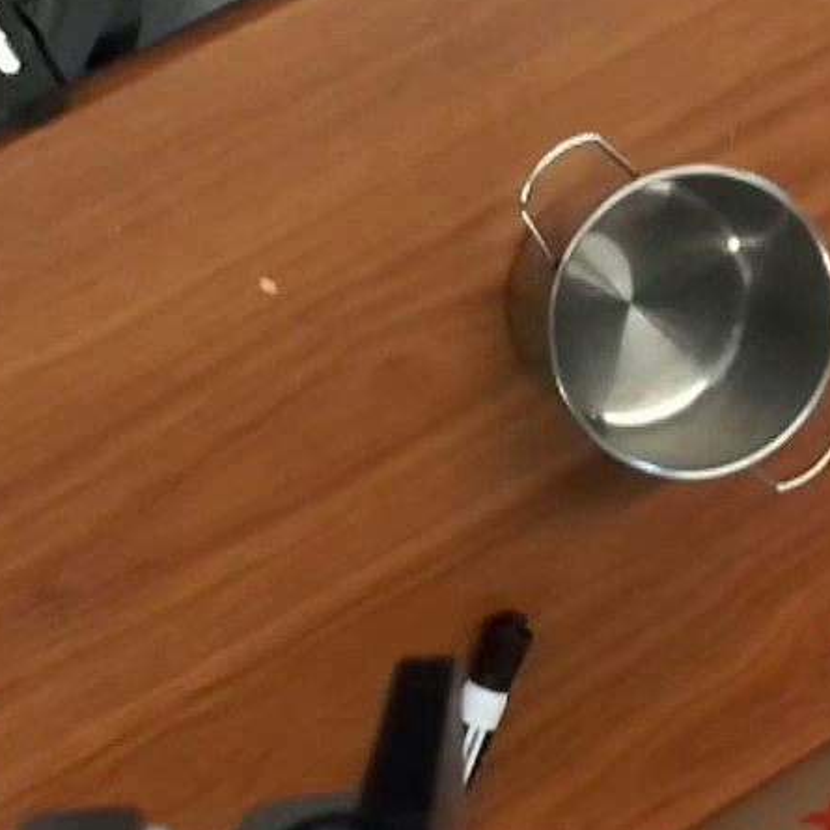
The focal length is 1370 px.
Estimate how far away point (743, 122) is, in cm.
45.5
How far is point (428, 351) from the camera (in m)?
0.447
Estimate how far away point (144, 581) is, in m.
0.443
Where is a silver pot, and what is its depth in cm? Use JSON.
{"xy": [692, 327], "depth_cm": 46.4}
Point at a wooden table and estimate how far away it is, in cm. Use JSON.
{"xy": [152, 426], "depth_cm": 43.1}
